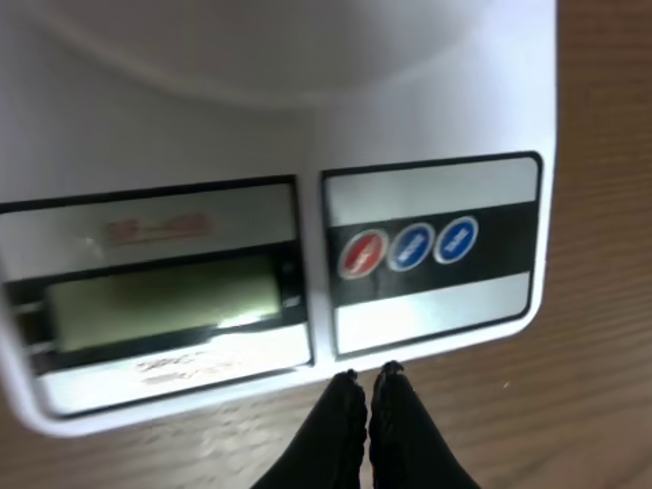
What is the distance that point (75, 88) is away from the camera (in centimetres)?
9.7

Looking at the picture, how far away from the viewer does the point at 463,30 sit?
10.7 centimetres

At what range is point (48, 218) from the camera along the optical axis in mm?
102

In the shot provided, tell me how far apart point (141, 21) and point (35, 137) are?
3.4 cm

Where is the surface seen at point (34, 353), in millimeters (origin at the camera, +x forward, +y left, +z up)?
(110, 68, -26)

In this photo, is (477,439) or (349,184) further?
(477,439)

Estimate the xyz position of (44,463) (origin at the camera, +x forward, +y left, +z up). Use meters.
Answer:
(0.132, 0.079, -0.062)

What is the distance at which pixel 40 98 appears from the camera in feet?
0.315

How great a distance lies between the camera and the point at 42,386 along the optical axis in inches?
4.44

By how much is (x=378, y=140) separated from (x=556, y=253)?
9.1 cm

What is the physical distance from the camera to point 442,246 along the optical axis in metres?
0.127

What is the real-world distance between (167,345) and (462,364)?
10.1cm

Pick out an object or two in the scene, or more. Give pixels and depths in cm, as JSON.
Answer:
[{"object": "scale", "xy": [208, 124], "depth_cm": 10.4}, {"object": "buttons", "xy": [409, 245], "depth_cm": 12.5}]

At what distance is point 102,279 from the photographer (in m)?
0.109

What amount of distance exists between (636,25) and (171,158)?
0.546 ft

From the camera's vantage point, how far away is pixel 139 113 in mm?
101

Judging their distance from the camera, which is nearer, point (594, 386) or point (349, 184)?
point (349, 184)

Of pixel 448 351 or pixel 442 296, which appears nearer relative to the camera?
pixel 442 296
